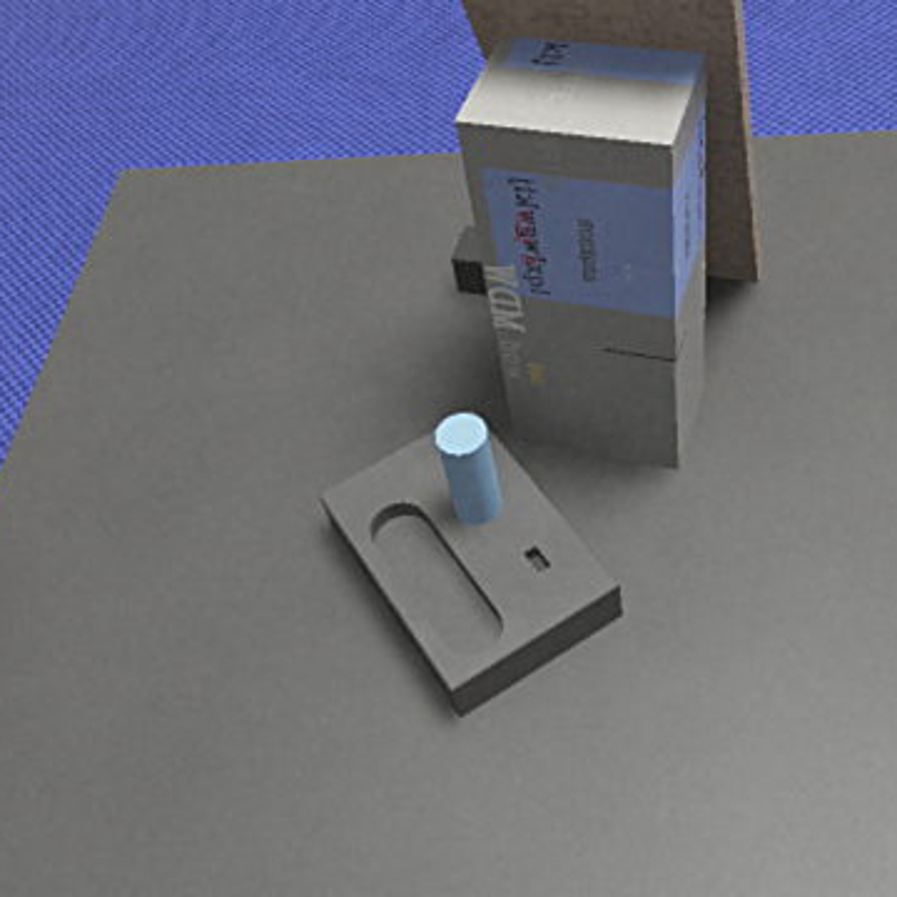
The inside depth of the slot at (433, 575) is 0.9 cm.
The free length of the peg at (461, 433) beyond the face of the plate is 4.4 cm.
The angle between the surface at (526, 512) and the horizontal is 0°.
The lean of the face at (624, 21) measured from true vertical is 22°.
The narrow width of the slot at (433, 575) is 2.2 cm.
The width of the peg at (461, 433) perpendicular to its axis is 1.8 cm.
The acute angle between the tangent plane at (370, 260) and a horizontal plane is 0°.
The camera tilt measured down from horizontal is 51°.
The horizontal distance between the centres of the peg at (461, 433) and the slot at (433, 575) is 3.4 cm.
